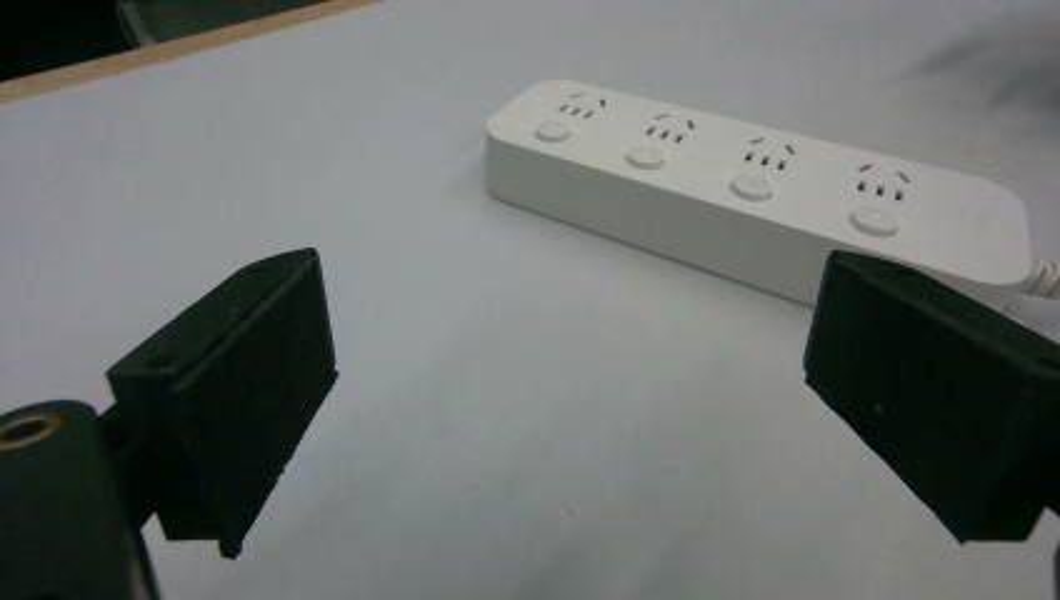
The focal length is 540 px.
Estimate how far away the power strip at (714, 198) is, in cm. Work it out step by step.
True size ≈ 19.4 cm
Endpoints: (488, 144), (1028, 273)
Apparent size = √((1028 − 488)² + (273 − 144)²) = 555 px
Depth = focal length × true size ÷ apparent size = 540 × 19.4 ÷ 555 = 18.9 cm
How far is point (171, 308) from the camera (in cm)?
20.4
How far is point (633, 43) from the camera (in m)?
0.394
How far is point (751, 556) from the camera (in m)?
0.138
